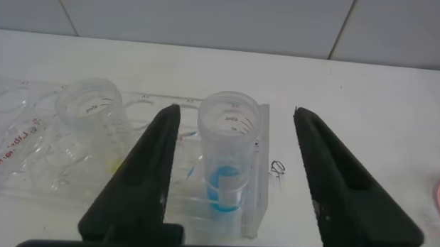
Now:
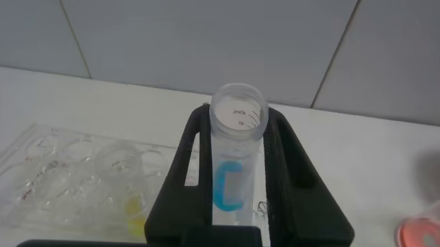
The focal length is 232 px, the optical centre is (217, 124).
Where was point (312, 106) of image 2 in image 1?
[329, 58]
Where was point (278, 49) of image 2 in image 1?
out of view
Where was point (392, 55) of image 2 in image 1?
out of view
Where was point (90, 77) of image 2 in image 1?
[77, 34]
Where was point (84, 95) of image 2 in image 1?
[69, 53]
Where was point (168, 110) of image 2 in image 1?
[164, 66]
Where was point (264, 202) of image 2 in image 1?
[278, 161]
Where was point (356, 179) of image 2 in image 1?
[385, 134]
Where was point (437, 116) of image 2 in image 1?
out of view
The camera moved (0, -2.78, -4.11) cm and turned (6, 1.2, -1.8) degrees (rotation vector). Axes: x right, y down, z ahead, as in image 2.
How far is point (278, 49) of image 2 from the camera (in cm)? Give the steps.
Match in image 1: out of view, so can't triangulate
Estimated depth ≈ 33.1 cm
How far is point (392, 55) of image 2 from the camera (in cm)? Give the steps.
Match in image 1: out of view, so can't triangulate
Estimated depth ≈ 31.1 cm
